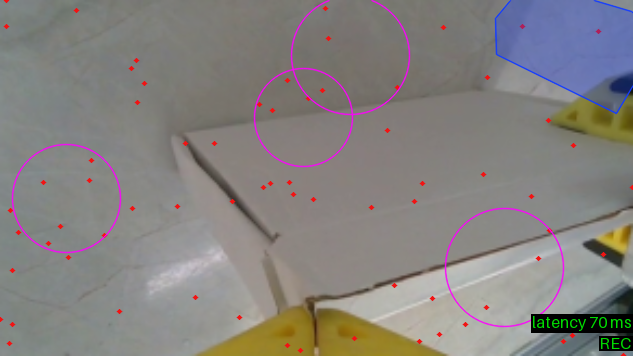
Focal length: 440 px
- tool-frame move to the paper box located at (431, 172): Right 3.8 cm; up 0.8 cm; forward 6.0 cm.
